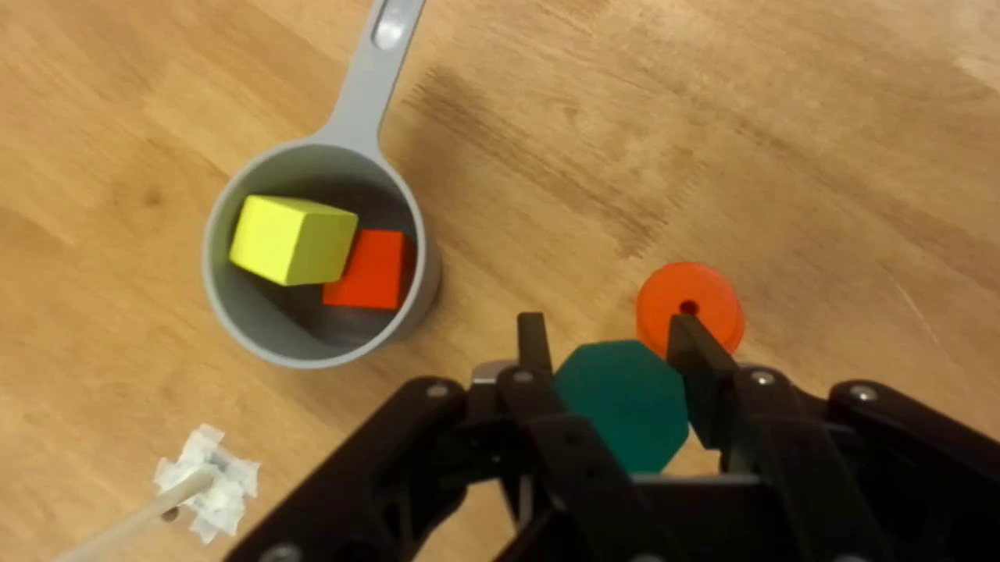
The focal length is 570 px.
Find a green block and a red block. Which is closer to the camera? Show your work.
Green block: pixel (626, 402), depth ~ 15.4 cm
Red block: pixel (368, 273), depth ~ 23.7 cm
Depths: 15.4 < 23.7
Closer to the camera: green block
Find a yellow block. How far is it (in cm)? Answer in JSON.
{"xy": [300, 240], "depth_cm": 21.2}
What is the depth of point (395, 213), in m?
0.26
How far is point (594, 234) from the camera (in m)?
0.26
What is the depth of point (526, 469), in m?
0.10
